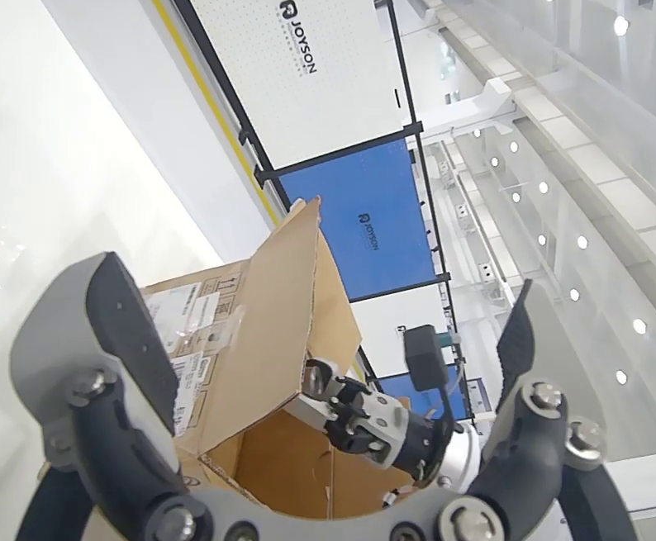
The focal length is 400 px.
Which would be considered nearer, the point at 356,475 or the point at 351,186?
the point at 356,475

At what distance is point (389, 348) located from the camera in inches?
161.32

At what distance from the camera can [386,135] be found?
101.33 inches

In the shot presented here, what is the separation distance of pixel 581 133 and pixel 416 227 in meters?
4.508

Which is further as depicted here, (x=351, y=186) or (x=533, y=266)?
(x=533, y=266)

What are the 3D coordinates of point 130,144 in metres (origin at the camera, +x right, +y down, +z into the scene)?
(-0.277, -0.177, 0.543)

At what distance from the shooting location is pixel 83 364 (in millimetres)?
80

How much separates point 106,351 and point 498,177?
8.304m

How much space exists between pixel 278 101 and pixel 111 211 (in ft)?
7.130

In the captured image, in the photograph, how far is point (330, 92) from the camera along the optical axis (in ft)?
7.830

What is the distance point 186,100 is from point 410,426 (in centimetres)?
211.0

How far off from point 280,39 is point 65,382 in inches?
98.50

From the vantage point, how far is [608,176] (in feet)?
17.742

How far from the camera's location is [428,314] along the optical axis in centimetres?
376.2

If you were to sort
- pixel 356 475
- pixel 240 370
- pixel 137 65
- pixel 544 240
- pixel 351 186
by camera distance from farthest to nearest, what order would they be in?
pixel 544 240 → pixel 351 186 → pixel 137 65 → pixel 356 475 → pixel 240 370

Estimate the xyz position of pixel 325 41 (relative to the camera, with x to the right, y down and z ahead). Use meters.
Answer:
(-0.017, -1.301, 2.196)

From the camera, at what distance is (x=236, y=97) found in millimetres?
2401

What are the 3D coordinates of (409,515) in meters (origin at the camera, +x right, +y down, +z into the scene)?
(0.013, 0.039, 0.063)

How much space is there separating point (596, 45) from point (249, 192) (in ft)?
18.499

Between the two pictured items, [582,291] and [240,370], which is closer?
[240,370]

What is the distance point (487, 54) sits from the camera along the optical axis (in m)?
7.018

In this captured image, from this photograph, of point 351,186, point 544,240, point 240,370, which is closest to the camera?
point 240,370

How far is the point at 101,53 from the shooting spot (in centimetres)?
146.4
